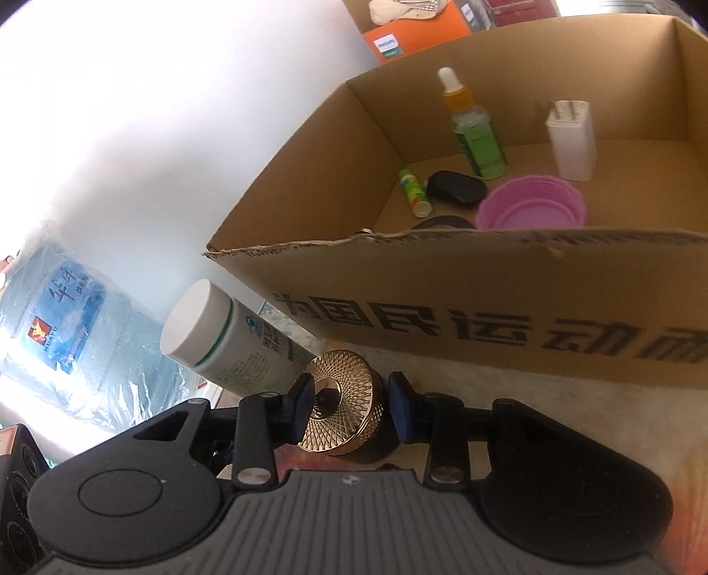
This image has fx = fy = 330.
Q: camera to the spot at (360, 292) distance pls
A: approx. 136 millimetres
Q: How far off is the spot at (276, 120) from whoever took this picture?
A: approx. 868 millimetres
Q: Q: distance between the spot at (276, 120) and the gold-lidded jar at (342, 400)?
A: approx. 961 millimetres
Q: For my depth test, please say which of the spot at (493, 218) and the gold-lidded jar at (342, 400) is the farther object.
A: the spot at (493, 218)
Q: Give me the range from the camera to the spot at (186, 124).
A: approx. 678 millimetres
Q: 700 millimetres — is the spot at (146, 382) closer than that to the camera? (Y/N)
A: Y
